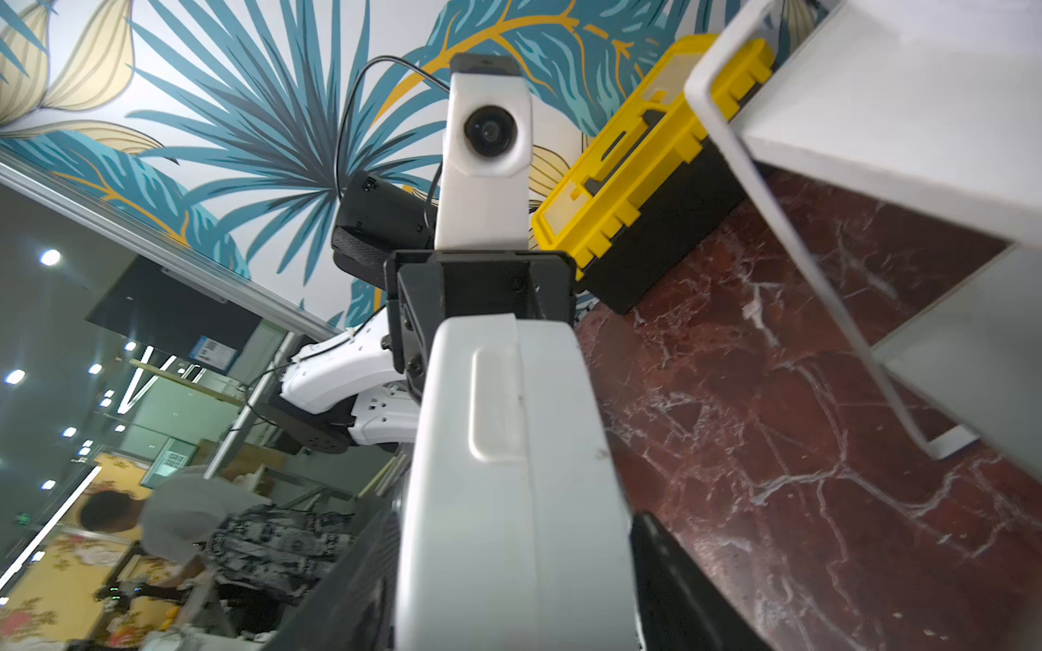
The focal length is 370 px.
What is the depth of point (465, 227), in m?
0.178
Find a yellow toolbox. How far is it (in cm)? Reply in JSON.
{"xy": [649, 191], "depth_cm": 48.6}
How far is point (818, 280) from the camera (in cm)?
16.7
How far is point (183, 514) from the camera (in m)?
1.944
